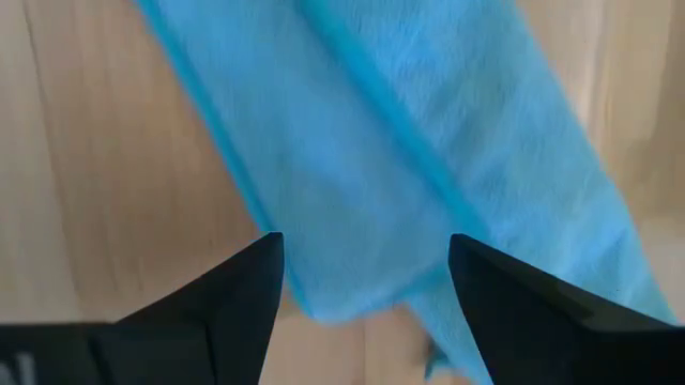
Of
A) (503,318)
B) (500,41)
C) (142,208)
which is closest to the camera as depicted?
(503,318)

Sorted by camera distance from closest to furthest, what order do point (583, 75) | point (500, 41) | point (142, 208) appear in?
point (142, 208), point (500, 41), point (583, 75)

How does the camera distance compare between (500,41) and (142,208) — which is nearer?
(142,208)

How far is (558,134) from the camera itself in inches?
5.71

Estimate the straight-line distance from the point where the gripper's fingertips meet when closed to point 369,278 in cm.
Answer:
1.9

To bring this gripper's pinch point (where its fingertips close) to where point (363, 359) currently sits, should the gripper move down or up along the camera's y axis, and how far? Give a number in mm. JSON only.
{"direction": "down", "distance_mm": 50}

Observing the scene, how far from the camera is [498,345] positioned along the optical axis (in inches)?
3.16

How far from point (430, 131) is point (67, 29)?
0.11 metres

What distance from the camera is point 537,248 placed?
14.0 cm

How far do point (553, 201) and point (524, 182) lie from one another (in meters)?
0.02

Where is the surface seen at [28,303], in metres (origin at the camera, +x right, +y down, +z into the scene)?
(-0.088, 0.031, 0.096)

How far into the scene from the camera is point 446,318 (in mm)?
138

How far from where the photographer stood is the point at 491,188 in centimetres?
13.5

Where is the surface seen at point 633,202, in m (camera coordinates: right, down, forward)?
(0.170, 0.005, 0.201)

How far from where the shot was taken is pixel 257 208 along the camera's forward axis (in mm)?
113

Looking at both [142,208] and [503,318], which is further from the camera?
[142,208]

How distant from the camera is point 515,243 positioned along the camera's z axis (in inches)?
5.40

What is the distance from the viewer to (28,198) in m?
0.09

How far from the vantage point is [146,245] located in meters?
0.10

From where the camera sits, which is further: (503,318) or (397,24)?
(397,24)

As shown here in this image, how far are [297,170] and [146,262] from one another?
0.05 metres

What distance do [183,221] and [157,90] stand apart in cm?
4.0

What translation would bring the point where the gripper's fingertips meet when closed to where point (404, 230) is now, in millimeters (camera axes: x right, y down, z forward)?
(12, -5, 17)

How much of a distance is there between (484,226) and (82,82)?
0.453 feet

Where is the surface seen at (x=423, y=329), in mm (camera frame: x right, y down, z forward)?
(35, 59, 151)

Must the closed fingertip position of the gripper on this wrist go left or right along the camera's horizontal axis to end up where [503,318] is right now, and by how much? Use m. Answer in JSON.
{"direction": "right", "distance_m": 0.026}
